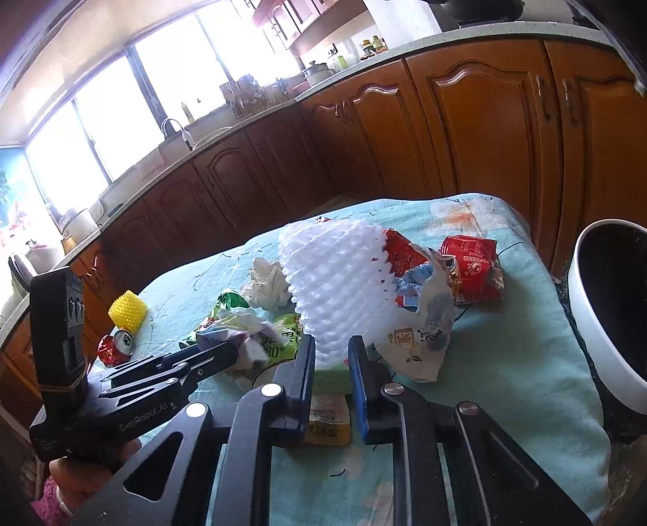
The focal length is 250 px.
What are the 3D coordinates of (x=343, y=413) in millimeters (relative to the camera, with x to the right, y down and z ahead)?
(11, 96, 157)

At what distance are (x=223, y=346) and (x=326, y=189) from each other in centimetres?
154.1

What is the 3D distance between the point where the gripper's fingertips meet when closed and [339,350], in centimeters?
0.9

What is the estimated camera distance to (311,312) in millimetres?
134

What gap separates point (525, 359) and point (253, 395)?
167 millimetres

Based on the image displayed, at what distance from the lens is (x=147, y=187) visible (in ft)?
3.51

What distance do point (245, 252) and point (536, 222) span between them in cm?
77.7

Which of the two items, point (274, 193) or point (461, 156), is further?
point (274, 193)

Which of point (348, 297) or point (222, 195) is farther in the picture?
point (222, 195)

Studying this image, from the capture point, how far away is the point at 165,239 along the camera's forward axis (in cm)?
124.0

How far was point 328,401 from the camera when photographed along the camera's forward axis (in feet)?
0.53

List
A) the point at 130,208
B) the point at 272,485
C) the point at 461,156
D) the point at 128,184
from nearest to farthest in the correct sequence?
1. the point at 272,485
2. the point at 461,156
3. the point at 130,208
4. the point at 128,184

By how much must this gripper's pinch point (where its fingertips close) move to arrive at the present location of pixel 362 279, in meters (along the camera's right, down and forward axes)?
(0.017, -0.036, 0.001)

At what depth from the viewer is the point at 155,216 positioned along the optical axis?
116.0cm

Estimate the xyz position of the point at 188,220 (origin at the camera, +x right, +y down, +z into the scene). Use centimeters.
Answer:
(-81.7, -33.2, 126.8)

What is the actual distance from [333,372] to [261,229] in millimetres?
1462

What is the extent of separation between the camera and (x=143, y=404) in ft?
0.28

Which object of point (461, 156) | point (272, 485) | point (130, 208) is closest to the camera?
point (272, 485)

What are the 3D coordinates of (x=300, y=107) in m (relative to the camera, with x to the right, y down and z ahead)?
(-0.170, -1.022, 1.243)

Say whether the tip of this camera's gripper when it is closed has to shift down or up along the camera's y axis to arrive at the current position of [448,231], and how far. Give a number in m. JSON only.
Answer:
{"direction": "up", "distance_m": 0.089}

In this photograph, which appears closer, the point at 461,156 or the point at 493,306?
the point at 493,306

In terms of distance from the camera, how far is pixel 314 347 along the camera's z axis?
0.11m

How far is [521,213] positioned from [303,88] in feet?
5.28

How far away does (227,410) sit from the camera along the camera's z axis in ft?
0.23

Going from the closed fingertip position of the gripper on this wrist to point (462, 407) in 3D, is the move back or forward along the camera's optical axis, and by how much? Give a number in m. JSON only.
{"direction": "back", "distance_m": 0.063}

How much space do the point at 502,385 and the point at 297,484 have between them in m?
0.15

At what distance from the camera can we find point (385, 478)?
0.11 m
